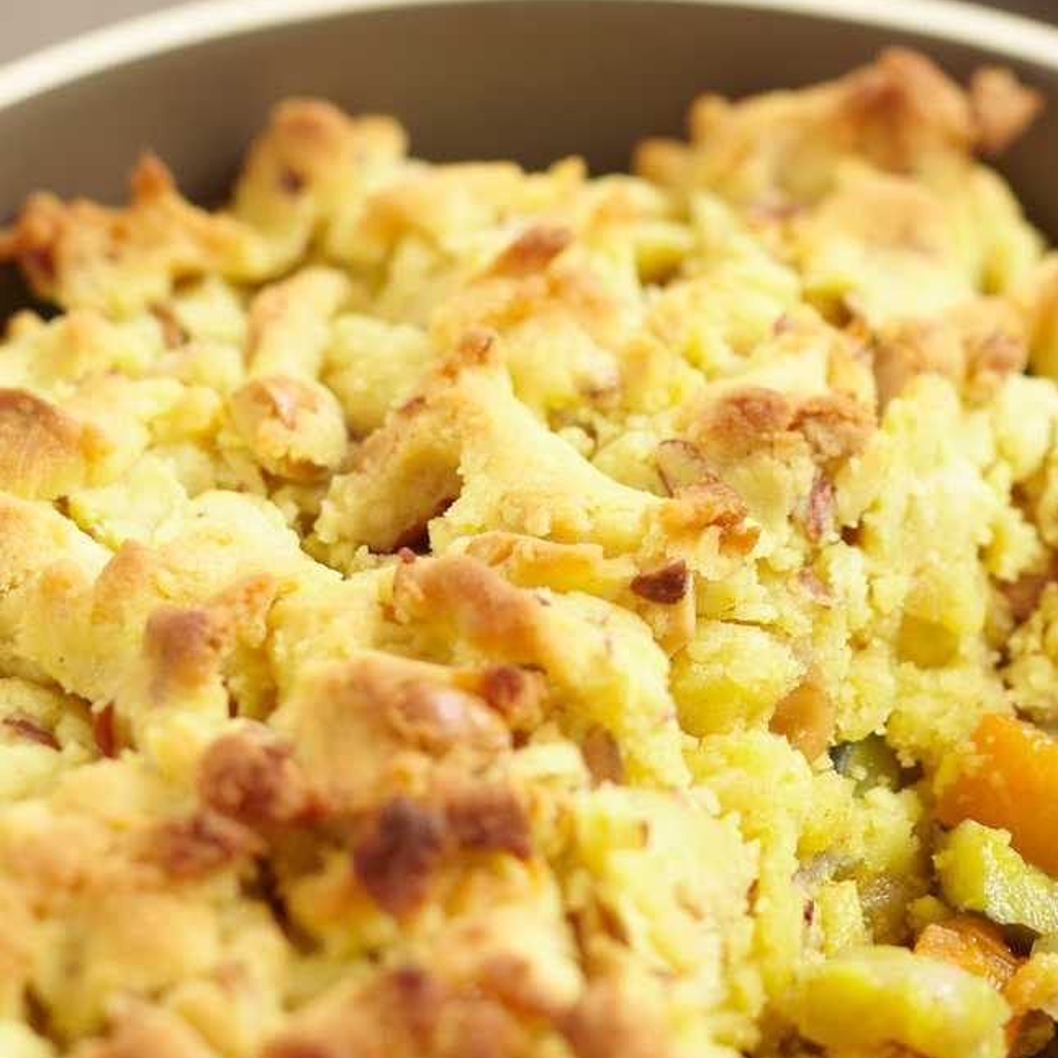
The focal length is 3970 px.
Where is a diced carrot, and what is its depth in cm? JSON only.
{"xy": [1040, 798], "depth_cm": 49.2}
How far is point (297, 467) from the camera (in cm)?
49.8
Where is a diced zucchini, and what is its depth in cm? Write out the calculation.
Location: (904, 1008)
Edges: (801, 986), (1008, 1027)
Size in the image = √((1008 - 801)² + (1027 - 986)²) = 211 px
Real size ≈ 2.4 cm
Distance = focal length · real size / size in the image = 3970 · 2.4 / 211 = 45.2 cm
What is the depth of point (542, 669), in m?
0.46
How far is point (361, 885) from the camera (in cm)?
43.5
